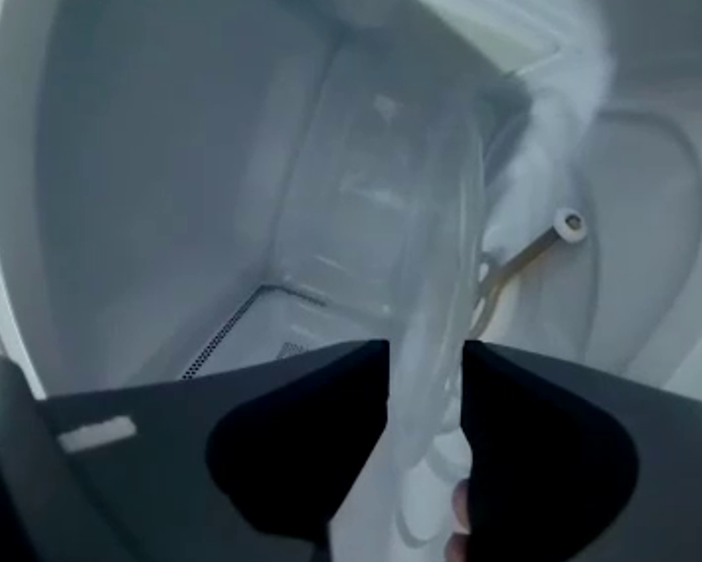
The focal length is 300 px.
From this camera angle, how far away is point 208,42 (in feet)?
0.435

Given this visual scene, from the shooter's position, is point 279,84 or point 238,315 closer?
point 279,84

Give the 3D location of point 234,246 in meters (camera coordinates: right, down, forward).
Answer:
(-0.111, -0.029, 0.288)

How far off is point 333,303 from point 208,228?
179mm

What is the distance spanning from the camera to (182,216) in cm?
20.6

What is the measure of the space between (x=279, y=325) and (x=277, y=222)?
0.370ft

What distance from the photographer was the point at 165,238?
0.650 feet

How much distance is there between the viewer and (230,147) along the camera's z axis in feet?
0.702

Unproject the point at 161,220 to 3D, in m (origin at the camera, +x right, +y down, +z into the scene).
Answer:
(-0.124, -0.033, 0.187)

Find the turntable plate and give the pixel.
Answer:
[436, 238]

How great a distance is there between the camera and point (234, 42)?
0.147m

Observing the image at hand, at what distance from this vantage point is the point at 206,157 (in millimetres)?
197

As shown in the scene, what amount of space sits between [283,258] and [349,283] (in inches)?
3.28

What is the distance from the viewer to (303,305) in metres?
0.368

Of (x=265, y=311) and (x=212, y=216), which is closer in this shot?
(x=212, y=216)

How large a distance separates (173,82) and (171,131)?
30mm

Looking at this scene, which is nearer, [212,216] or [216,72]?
[216,72]

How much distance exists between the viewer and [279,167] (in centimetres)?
28.8
